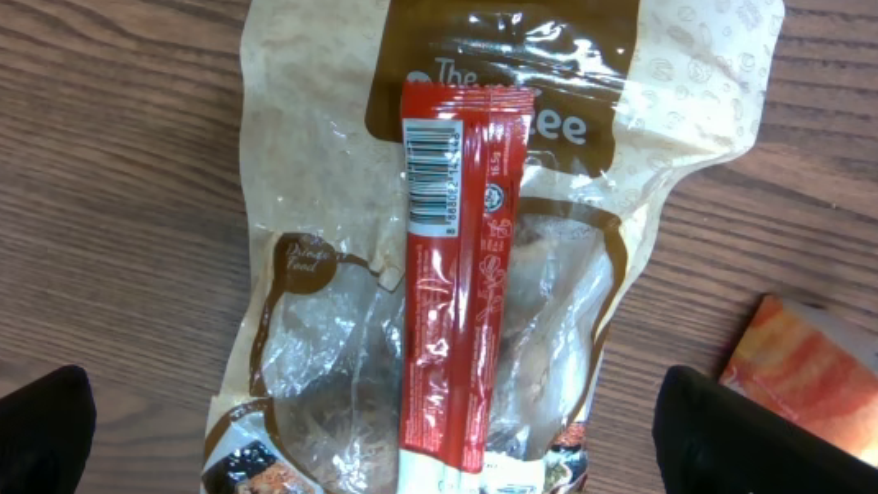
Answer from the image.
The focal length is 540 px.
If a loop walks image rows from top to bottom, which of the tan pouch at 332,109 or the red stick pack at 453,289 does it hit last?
the red stick pack
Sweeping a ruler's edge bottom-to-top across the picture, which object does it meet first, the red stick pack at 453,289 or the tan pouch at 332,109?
the red stick pack
